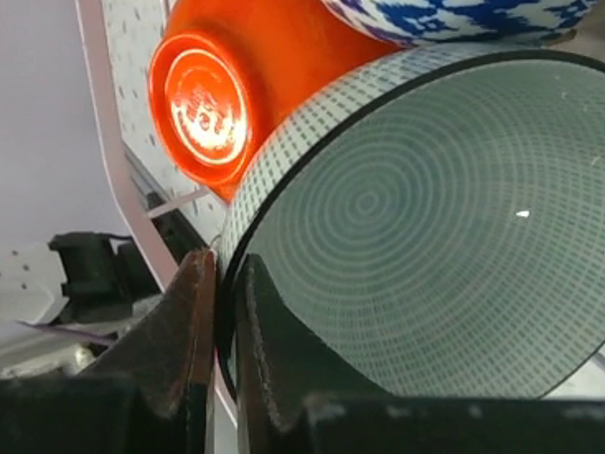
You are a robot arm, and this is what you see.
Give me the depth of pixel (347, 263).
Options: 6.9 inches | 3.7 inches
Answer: 6.9 inches
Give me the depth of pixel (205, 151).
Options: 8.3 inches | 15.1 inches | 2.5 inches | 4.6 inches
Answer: 8.3 inches
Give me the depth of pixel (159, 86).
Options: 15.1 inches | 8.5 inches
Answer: 8.5 inches
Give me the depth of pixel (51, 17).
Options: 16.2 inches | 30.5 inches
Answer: 30.5 inches
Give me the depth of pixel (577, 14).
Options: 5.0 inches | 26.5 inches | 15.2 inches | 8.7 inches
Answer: 5.0 inches
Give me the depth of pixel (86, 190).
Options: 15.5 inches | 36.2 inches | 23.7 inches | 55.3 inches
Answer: 36.2 inches
